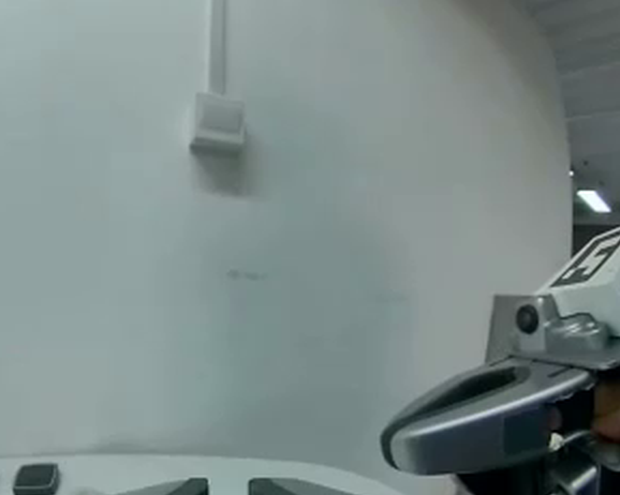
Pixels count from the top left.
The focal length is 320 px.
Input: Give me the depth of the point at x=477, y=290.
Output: Its depth is about 40.9 in.
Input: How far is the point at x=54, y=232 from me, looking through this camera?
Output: Estimated at 15.8 in.
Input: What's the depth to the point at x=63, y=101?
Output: That's 16.4 in.
